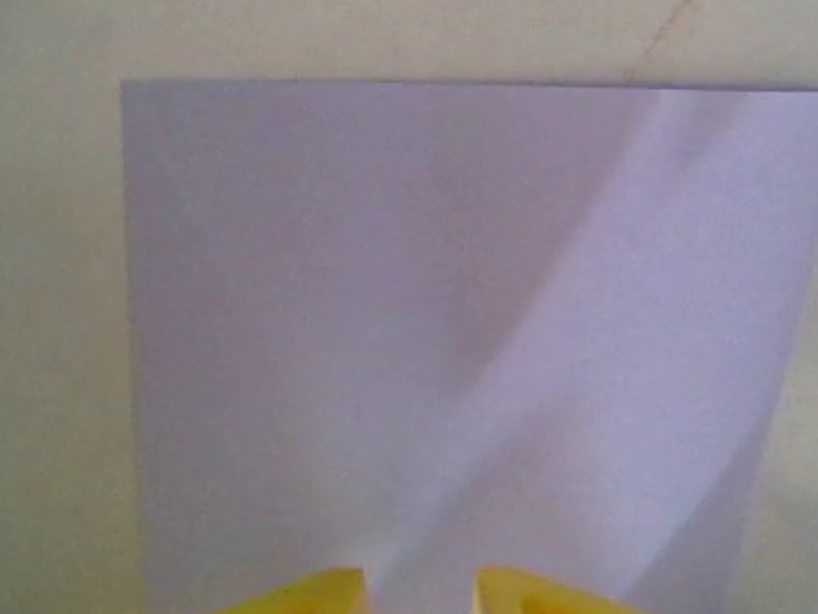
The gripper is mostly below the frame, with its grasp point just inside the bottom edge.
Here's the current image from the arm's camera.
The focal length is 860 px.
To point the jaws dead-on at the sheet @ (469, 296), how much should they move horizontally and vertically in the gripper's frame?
0.6 centimetres right / 3.0 centimetres up
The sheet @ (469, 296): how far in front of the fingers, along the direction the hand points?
~1.7 centimetres
